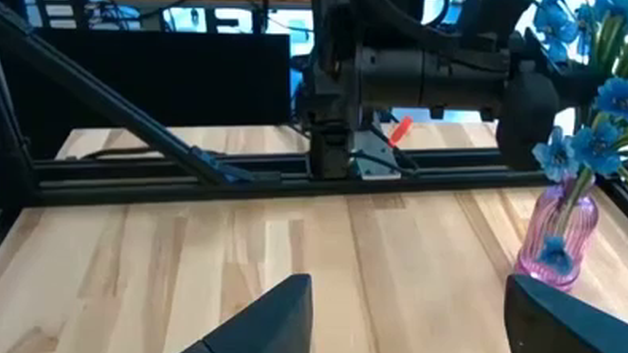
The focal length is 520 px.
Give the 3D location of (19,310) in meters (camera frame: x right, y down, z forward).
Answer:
(-0.268, 0.125, 0.496)

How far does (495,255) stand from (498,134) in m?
0.24

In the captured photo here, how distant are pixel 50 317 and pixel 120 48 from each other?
4.172 feet

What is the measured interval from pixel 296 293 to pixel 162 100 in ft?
5.39

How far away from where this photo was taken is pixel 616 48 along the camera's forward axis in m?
0.35

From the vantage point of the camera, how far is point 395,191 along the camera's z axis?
659mm

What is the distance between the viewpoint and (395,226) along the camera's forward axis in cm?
60.0

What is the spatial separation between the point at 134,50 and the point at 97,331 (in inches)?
50.79

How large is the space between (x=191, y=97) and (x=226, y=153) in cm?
96.5

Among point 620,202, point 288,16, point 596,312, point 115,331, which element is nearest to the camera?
point 596,312

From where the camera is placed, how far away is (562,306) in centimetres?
8.3

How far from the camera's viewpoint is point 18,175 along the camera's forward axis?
606mm

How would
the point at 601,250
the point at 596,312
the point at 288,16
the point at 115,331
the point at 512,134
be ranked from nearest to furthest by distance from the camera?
the point at 596,312
the point at 512,134
the point at 115,331
the point at 601,250
the point at 288,16

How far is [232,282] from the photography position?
1.720 feet

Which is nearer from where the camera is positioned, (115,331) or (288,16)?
(115,331)

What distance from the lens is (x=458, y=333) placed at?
463 mm

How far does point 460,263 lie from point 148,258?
13.01 inches

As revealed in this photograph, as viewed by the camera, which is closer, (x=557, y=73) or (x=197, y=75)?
(x=557, y=73)

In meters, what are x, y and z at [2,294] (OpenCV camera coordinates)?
(-0.293, 0.113, 0.514)

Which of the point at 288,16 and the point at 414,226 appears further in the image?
the point at 288,16

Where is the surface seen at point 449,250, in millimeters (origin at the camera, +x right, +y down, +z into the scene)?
(152, 83, 562)

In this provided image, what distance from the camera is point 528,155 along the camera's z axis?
0.34 meters

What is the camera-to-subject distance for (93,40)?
160.8 cm
